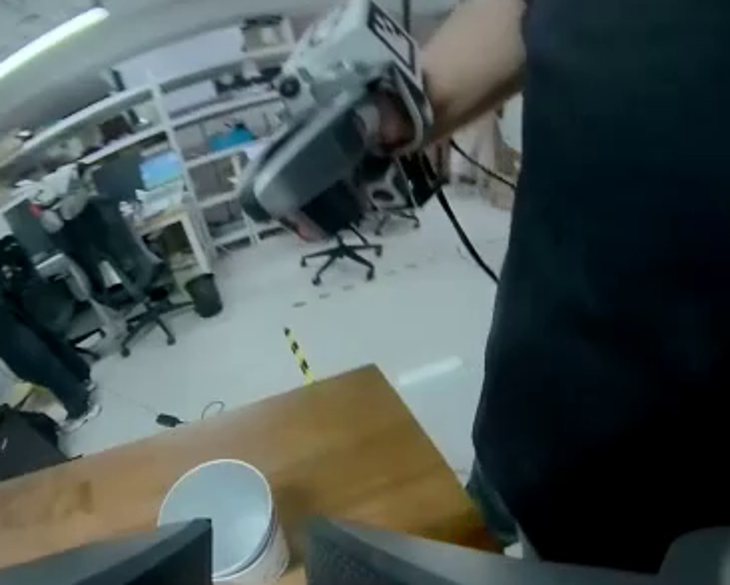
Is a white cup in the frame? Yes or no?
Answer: yes
